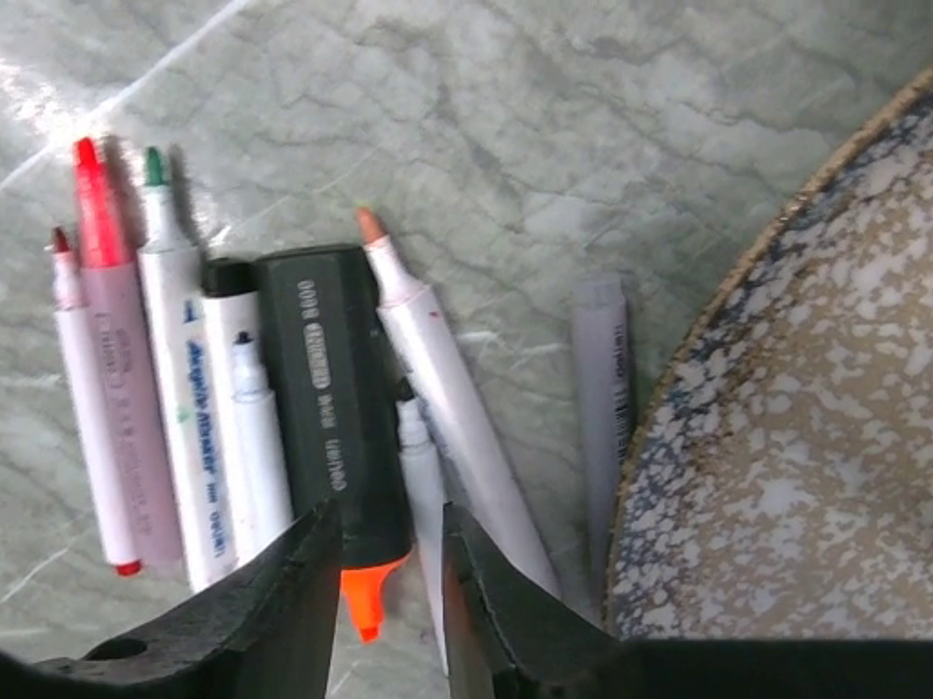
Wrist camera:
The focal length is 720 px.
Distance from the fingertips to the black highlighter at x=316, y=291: 0.05m.
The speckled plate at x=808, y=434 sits 0.09m from the gripper's fingertips.
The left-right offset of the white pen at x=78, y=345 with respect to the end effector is 0.07m to the left.
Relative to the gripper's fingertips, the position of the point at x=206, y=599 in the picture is lower.
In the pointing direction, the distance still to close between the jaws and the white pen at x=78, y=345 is 0.04m.
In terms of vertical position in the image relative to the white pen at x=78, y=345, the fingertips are further down.
